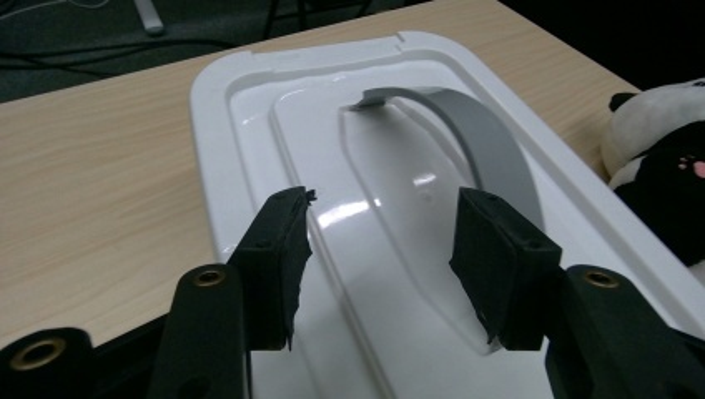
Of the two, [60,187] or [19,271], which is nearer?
[19,271]

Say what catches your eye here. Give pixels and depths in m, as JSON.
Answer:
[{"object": "handle", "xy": [489, 142], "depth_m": 0.137}, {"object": "lid", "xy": [250, 125], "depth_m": 0.174}]

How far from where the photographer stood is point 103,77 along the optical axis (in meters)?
1.307

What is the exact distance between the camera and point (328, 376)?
0.097 metres

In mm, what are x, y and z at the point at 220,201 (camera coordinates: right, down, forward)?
(-51, 1, 138)

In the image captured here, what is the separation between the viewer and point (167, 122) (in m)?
0.344

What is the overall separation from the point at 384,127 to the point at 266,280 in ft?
0.399

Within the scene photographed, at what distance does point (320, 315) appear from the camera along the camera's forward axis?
11.0cm

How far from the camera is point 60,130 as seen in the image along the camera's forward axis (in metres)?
0.324

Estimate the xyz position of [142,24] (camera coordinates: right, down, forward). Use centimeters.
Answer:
(-89.8, -75.1, 152.7)

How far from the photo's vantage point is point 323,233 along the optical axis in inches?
5.36

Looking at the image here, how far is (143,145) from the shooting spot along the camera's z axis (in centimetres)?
32.4

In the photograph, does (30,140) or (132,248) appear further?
(30,140)

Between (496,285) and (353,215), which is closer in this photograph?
(496,285)

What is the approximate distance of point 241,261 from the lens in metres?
0.073

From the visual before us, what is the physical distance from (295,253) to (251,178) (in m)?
0.077

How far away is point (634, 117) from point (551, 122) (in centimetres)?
9.5

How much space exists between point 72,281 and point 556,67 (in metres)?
0.568
